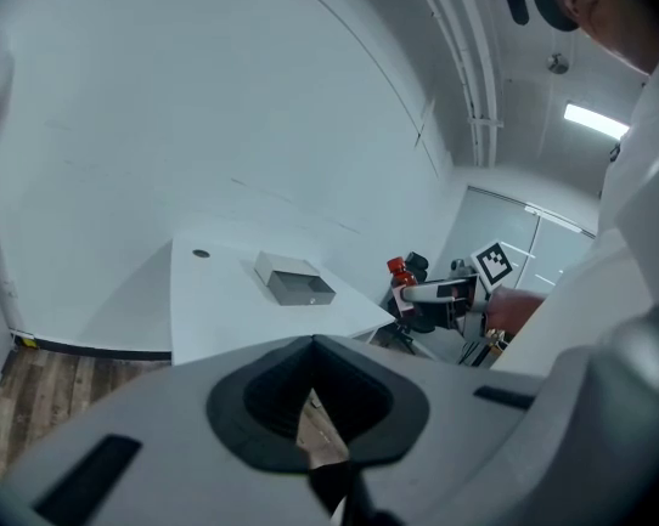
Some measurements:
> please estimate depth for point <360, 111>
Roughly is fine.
Its depth is about 34 inches.
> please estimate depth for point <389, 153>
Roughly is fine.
Its depth is about 47 inches.
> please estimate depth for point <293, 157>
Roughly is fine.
Its depth is about 30 inches.
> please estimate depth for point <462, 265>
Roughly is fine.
Its depth is about 12 inches.
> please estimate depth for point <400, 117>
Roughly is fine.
Its depth is about 44 inches.
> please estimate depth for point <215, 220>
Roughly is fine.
Its depth is about 26 inches.
